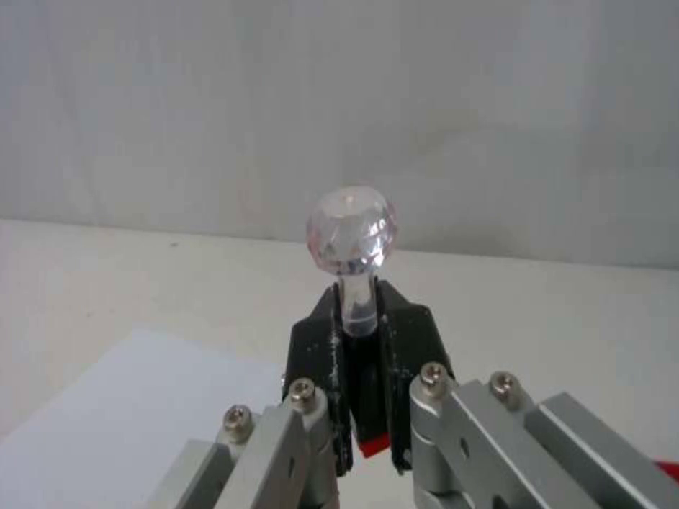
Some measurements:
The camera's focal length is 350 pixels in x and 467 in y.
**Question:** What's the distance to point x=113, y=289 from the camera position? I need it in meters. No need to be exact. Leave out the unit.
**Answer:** 0.40

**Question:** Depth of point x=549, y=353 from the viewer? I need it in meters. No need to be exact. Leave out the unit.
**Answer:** 0.28

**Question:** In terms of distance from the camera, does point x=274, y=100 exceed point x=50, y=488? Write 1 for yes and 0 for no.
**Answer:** 1

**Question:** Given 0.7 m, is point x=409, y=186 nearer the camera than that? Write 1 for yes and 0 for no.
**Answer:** 1

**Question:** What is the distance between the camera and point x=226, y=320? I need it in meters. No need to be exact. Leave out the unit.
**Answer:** 0.34

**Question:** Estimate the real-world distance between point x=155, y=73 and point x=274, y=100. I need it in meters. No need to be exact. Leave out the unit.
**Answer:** 0.16

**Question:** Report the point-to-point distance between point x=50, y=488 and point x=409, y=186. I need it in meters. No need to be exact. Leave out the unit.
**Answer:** 0.35

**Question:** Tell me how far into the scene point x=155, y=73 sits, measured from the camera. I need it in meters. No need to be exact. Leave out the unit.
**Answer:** 0.43

